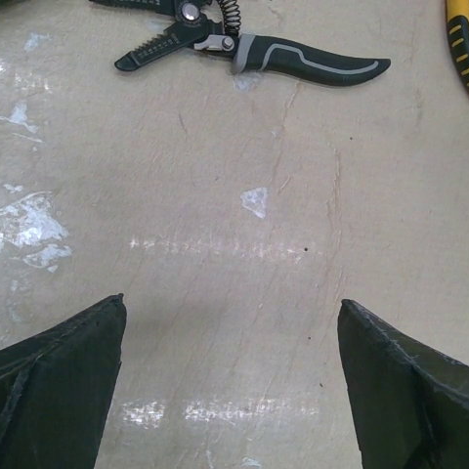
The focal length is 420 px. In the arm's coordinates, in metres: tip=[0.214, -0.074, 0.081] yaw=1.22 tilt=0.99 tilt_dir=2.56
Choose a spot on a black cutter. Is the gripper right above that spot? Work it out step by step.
Black cutter: at (258, 53)
Spot straight below the gripper: (189, 299)
Error right in the picture ≈ 0.031 m
Error up in the picture ≈ 0.133 m
Picture right, in the arm's axes = (cos(yaw), sin(yaw)) = (cos(1.22), sin(1.22)) = (0.344, 0.939)
Picture up, in the arm's axes = (-sin(yaw), cos(yaw)) = (-0.939, 0.344)
Move = error right × picture right + error up × picture up = 0.031 × (0.344, 0.939) + 0.133 × (-0.939, 0.344) = (-0.114, 0.075) m
New position = tip + move = (0.214, -0.074) + (-0.114, 0.075) = (0.100, 0.001) m
Length of the move = √((-0.114)² + 0.075²) = 0.136 m
Lined up (within 0.02 m)? 0.136 ≥ 0.02, so no
